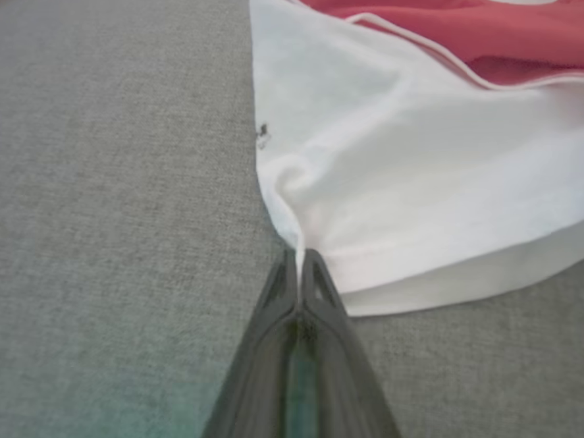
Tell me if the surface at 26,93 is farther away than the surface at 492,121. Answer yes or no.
Yes
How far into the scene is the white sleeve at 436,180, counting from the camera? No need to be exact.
4 in
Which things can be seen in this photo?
A white piece of fabric, some red fabric, a grey woven surface and the two dark gripper fingers are in view.
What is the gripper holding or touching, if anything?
The edge of a white cloth
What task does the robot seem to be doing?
Handling or folding fabric
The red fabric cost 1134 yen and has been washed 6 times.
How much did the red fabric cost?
1134 yen
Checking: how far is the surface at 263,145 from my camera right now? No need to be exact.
4 in
